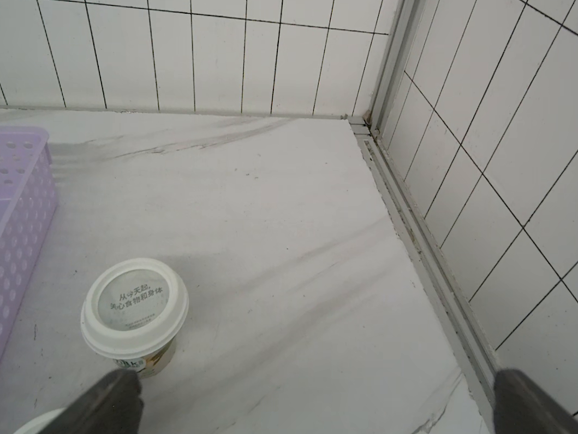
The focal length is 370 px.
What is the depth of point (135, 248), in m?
0.387
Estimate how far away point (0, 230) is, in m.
0.289
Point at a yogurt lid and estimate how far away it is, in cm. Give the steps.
Pixel: (136, 306)
Edge pixels: (113, 265), (152, 352)
Apparent size = √((152 − 113)² + (352 − 265)²) = 95 px
Physical size ≈ 7.2 cm
Depth = focal length × physical size ÷ apparent size = 370 × 7.2 ÷ 95 = 28.0 cm
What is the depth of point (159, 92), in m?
0.586
